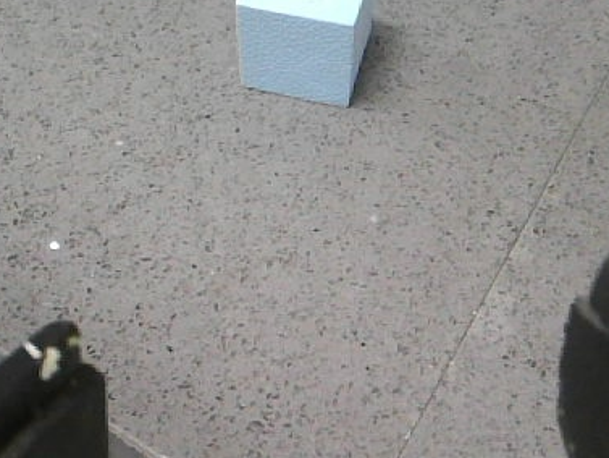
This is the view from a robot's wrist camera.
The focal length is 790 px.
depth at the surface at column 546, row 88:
0.427 m.
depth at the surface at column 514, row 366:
0.341 m.
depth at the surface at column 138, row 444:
0.322 m.
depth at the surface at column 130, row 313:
0.350 m.
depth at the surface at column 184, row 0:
0.457 m.
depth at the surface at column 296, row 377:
0.337 m.
